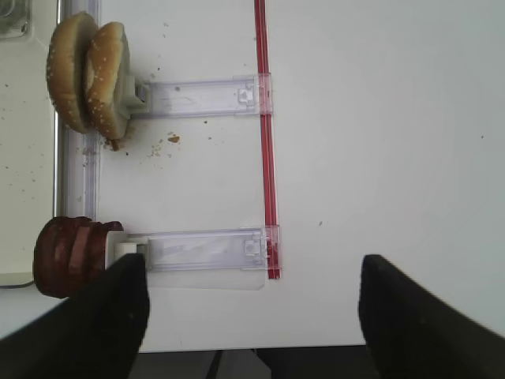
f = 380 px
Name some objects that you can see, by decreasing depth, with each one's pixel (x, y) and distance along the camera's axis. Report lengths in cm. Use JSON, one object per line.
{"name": "white tray", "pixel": [27, 114], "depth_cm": 36.6}
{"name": "clear plastic container", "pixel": [250, 95], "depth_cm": 36.3}
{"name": "red strip", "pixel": [268, 174], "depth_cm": 35.3}
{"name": "clear plastic container", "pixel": [238, 259], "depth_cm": 34.3}
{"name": "sesame burger bun", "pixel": [107, 61], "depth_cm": 28.2}
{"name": "sesame burger bun", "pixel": [70, 40], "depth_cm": 27.2}

